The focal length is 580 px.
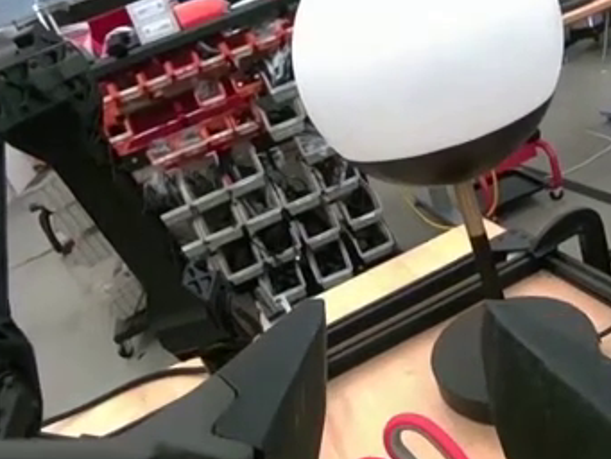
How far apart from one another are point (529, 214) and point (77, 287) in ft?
9.280

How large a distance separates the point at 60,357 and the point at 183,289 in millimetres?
2744

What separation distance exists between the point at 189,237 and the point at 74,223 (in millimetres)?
790

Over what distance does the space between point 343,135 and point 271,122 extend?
1.801 metres

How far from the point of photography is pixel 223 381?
0.072m

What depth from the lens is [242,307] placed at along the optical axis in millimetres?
594

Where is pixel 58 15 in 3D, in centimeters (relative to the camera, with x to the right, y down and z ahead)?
(-147.9, -128.8, 354.4)

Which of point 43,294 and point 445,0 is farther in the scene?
point 43,294

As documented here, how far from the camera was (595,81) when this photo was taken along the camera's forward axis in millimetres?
3793

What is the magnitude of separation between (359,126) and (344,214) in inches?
75.22

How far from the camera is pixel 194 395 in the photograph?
0.227 ft

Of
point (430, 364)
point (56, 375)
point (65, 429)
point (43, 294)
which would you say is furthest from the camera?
point (43, 294)

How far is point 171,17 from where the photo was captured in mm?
2012

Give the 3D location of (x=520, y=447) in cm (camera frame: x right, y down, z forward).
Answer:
(3.2, 3.3, 8.5)

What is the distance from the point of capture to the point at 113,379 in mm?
2560

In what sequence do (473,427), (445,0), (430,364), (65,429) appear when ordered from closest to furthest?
(445,0)
(473,427)
(430,364)
(65,429)

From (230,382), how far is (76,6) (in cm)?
395.1

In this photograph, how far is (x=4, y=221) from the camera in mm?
371

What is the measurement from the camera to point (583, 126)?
3192mm

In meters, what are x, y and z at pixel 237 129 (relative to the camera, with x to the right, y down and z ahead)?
(-0.246, -0.367, 2.147)

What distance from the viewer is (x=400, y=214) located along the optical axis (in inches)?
109.24

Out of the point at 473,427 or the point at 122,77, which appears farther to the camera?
the point at 122,77

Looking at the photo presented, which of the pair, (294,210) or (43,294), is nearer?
(294,210)
